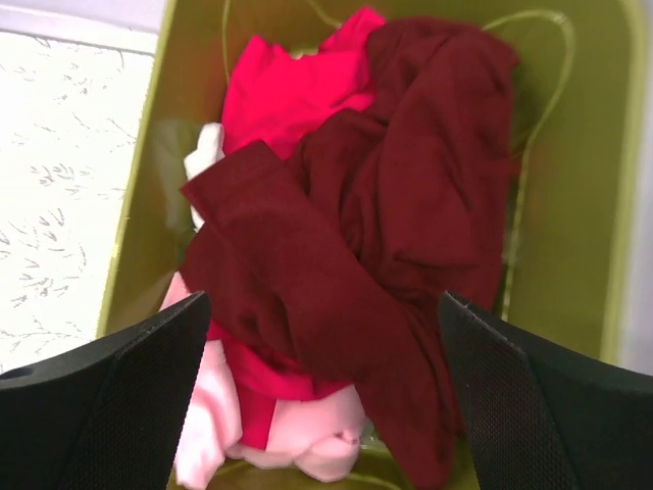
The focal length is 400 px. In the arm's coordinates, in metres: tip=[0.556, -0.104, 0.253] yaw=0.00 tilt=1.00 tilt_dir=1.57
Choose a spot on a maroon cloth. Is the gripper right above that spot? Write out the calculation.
Maroon cloth: pixel (324, 255)
Going straight down, the gripper lands at: (323, 301)
Error right in the picture ≈ 0.000 m
Error up in the picture ≈ 0.025 m
Picture right, in the arm's axes = (cos(yaw), sin(yaw)) = (cos(0.00), sin(0.00)) = (1.000, 0.000)
Picture up, in the arm's axes = (-sin(yaw), cos(yaw)) = (0.000, 1.000)
Move = error right × picture right + error up × picture up = 0.000 × (1.000, 0.000) + 0.025 × (0.000, 1.000) = (0.000, 0.025) m
New position = tip + move = (0.556, -0.104) + (0.000, 0.025) = (0.556, -0.079) m
Length of the move = √(0.000² + 0.025²) = 0.025 m
Lined up (within 0.02 m)? 0.025 ≥ 0.02, so no
